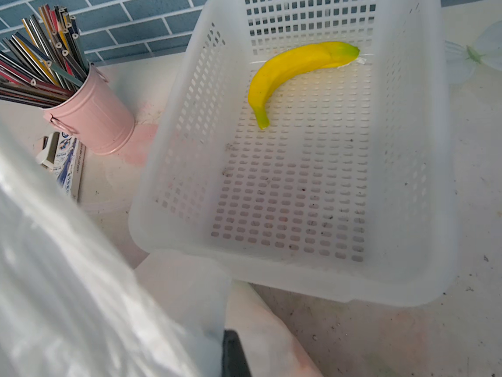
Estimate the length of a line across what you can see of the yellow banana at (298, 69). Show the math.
Actual span ≈ 13.9 cm
Edge pixels: (250, 106), (336, 41)
Span in the image = √((336 − 250)² + (106 − 41)²) = 108 px
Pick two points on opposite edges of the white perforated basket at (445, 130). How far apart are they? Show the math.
Actual span ≈ 26.6 cm
Edge pixels: (152, 144), (449, 128)
Span in the image = √((449 − 152)² + (144 − 128)²) = 297 px
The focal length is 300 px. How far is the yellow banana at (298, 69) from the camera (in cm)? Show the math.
Distance = focal length × actual span / span in the image = 300 × 13.9 / 108 = 38.6 cm
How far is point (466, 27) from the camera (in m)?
0.388
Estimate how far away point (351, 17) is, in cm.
38.5
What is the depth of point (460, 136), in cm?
33.0
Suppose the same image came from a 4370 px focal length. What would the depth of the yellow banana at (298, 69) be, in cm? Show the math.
Distance = focal length × actual span / span in the image = 4370 × 13.9 / 108 = 562.4 cm
